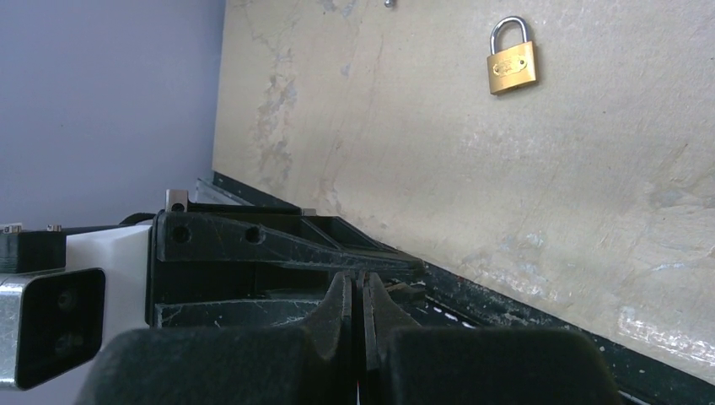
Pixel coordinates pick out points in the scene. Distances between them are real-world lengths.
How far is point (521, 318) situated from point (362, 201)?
0.660ft

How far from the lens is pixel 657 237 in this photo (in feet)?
0.767

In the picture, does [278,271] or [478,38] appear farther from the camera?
[478,38]

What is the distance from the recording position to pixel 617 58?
9.64 inches

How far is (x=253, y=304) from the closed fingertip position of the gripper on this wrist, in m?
0.059

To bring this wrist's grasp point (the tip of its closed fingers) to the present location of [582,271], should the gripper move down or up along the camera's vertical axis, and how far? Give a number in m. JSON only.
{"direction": "down", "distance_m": 0.020}

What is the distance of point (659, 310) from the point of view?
23.4 centimetres

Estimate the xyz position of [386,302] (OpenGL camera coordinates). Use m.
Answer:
(0.006, -0.026, -0.102)

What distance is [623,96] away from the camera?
0.244 metres

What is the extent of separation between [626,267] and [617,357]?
64mm

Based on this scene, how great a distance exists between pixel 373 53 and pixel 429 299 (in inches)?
10.45

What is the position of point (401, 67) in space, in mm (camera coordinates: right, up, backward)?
(38, 142, -371)

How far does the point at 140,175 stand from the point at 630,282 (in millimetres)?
704

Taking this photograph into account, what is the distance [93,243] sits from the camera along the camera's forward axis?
6.43 inches

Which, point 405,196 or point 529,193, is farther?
point 405,196

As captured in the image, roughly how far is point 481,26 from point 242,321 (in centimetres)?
29.6

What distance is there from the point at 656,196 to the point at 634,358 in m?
0.110

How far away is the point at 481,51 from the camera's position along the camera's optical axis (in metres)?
0.312

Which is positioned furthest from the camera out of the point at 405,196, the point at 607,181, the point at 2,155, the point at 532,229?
the point at 2,155

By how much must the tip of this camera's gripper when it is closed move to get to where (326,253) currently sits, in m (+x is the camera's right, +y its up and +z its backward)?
(-0.016, 0.004, -0.025)

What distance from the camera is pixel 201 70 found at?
0.664 meters

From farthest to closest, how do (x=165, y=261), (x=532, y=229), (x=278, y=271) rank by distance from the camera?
(x=532, y=229) > (x=278, y=271) > (x=165, y=261)

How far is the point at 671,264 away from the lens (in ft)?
0.752

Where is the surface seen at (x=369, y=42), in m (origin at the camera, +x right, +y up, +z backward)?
(0.006, 0.180, -0.400)

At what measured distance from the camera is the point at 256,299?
0.183 metres

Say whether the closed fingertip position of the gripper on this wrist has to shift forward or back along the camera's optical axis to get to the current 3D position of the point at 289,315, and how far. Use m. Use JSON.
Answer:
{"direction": "forward", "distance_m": 0.024}

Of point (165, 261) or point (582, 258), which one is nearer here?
point (165, 261)
